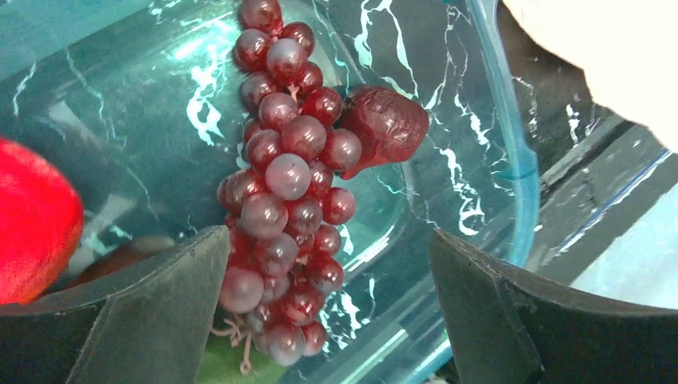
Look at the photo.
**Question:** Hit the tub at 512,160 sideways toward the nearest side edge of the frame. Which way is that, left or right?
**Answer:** right

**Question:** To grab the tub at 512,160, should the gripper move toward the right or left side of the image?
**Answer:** right

